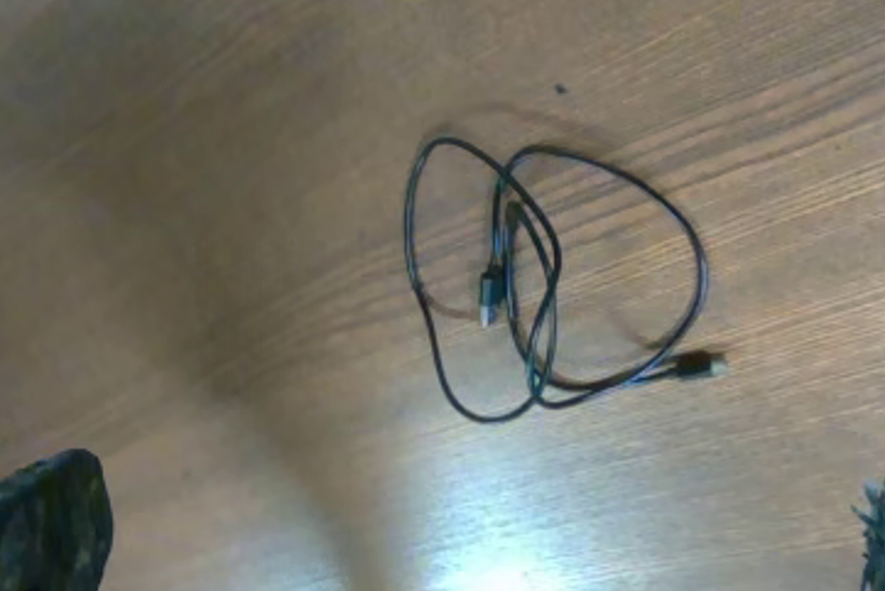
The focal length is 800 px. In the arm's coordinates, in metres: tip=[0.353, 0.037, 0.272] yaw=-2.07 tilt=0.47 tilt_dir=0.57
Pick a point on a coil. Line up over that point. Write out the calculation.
Coil: at (555, 280)
Where the gripper would land: (762, 165)
Error right in the picture ≈ -0.094 m
Error up in the picture ≈ -0.064 m
Picture right, in the arm's axes = (cos(yaw), sin(yaw)) = (cos(-2.07), sin(-2.07)) = (-0.479, -0.878)
Picture up, in the arm's axes = (-sin(yaw), cos(yaw)) = (0.878, -0.479)
Move = error right × picture right + error up × picture up = -0.094 × (-0.479, -0.878) + (-0.064) × (0.878, -0.479) = (-0.011, 0.113) m
Goal = tip + move = (0.353, 0.037) + (-0.011, 0.113) = (0.342, 0.150) m
Distance to move = √((-0.011)² + 0.113²) = 0.114 m
Already lined up (within 0.02 m)? 0.114 ≥ 0.02, so no
